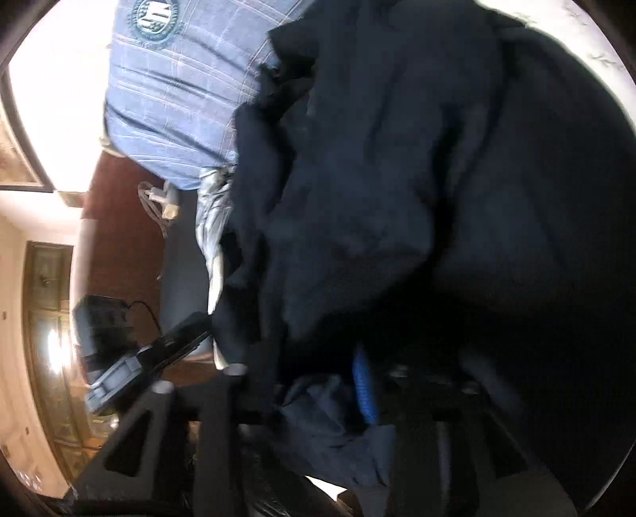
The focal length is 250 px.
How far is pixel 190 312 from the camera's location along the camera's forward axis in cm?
50.6

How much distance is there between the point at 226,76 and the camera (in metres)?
0.303

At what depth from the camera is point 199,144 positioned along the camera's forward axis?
46.0 centimetres

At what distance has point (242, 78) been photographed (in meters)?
0.307

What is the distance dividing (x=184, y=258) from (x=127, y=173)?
474mm

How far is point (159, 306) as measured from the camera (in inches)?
25.95

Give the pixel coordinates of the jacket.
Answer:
[417, 179]

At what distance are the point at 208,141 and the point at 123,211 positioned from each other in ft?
1.567

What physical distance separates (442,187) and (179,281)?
24.43 inches

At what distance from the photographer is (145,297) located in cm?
64.5

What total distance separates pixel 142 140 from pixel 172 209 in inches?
9.27

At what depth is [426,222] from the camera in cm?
9.9

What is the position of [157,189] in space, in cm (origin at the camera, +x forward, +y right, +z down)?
(63.2, -50.0, -22.8)

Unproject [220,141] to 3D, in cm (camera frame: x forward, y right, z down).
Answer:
(44.7, -20.2, -25.5)

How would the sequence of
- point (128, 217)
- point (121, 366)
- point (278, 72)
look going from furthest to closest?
point (128, 217), point (278, 72), point (121, 366)

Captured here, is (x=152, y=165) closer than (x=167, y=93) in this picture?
No

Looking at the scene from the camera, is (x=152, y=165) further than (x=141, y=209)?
No

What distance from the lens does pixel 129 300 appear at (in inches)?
24.26
